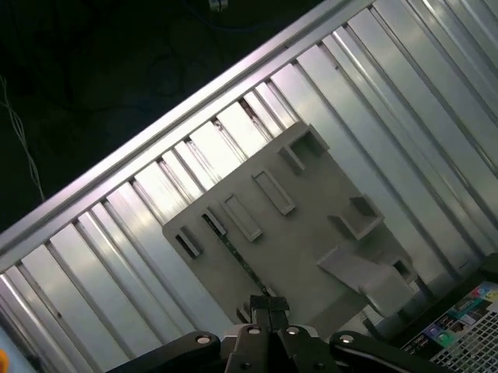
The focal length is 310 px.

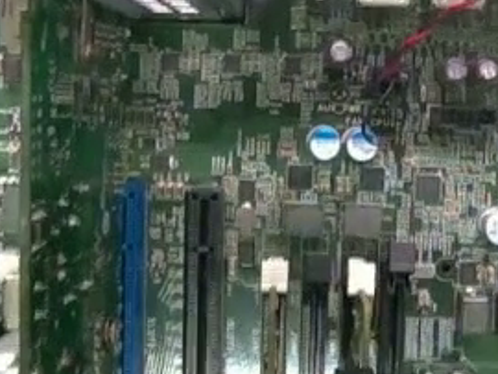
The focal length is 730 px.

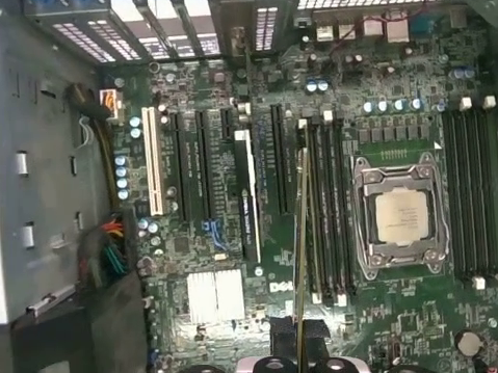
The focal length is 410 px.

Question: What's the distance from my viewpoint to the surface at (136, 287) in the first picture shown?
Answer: 352 millimetres

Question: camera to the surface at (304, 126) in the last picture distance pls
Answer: 319 millimetres

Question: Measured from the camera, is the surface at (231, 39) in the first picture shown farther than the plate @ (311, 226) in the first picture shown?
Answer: Yes

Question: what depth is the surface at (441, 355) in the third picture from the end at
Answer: 299 millimetres

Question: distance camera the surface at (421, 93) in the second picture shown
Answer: 186 millimetres

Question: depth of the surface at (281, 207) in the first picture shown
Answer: 344 millimetres

